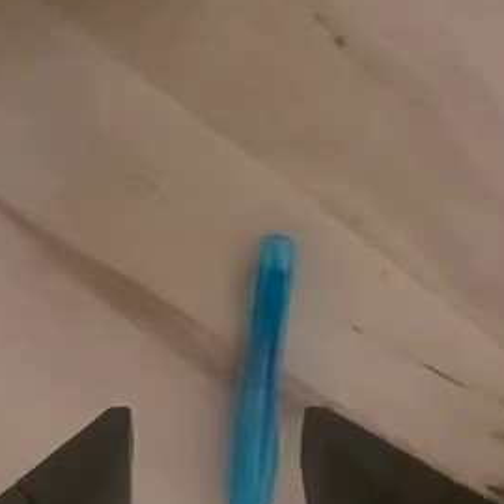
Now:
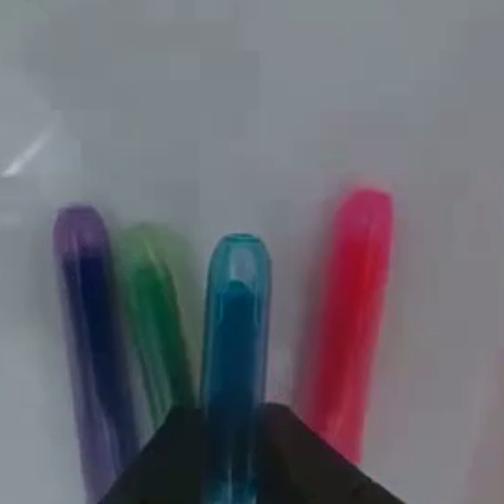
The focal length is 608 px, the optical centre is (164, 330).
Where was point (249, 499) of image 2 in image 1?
on the gripper
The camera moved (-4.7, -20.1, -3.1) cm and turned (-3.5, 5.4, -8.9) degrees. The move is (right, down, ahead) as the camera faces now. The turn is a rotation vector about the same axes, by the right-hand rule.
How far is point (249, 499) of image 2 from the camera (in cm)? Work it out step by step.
Match in image 1: it moves with the camera, so can't triangulate
Depth by eye: about 9.8 cm
